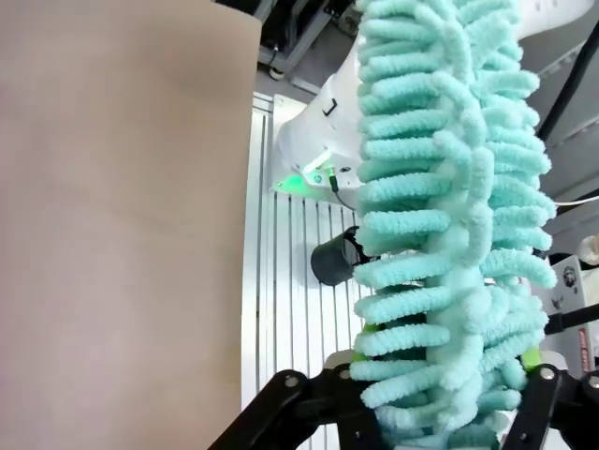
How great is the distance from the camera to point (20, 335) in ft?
0.518

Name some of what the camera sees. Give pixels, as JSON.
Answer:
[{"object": "tufts", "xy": [449, 216]}]
